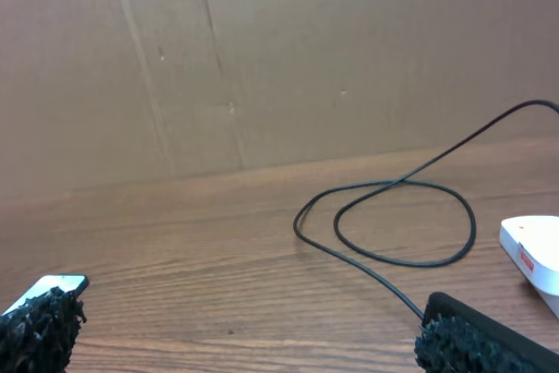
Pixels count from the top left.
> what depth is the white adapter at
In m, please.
0.266
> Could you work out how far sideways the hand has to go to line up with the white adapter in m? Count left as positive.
-0.227
